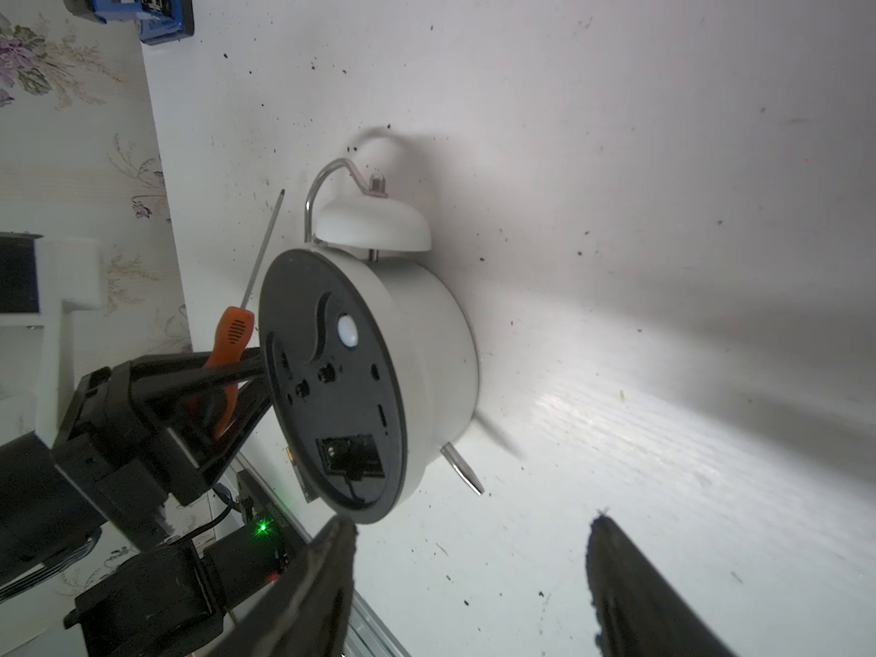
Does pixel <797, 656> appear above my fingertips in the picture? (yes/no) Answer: no
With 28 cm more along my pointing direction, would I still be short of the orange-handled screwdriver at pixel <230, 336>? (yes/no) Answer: no
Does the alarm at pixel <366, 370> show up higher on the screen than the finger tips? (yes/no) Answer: yes
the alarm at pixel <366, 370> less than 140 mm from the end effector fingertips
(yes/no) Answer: yes
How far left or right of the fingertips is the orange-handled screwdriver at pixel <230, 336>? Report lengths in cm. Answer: left: 14.1
